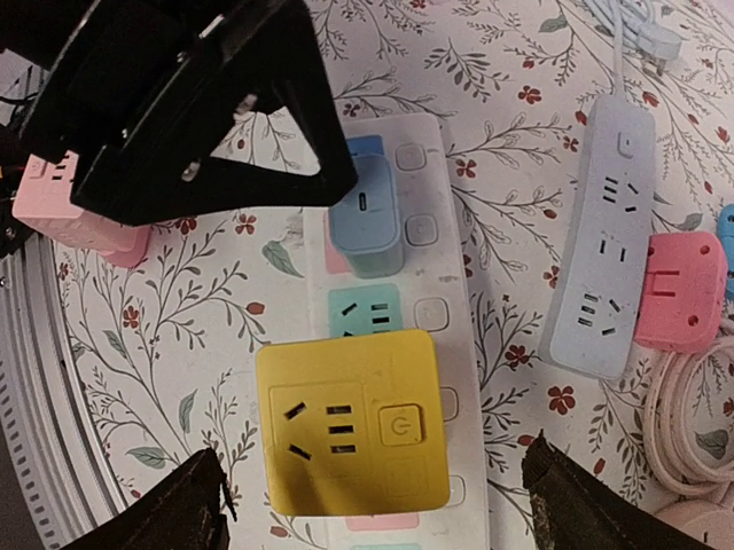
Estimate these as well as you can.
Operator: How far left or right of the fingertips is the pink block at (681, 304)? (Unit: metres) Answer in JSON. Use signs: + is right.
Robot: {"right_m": 0.157}
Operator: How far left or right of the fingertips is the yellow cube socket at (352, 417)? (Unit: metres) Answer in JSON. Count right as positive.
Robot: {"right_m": -0.006}
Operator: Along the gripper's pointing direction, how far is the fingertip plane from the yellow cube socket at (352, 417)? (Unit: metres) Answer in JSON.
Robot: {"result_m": 0.023}
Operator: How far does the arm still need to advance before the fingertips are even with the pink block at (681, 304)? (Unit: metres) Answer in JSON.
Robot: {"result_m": 0.070}
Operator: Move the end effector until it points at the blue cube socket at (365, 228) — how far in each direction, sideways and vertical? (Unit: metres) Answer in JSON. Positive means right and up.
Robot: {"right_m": -0.002, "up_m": 0.039}
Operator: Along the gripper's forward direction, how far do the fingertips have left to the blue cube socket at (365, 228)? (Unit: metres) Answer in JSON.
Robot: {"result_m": 0.080}
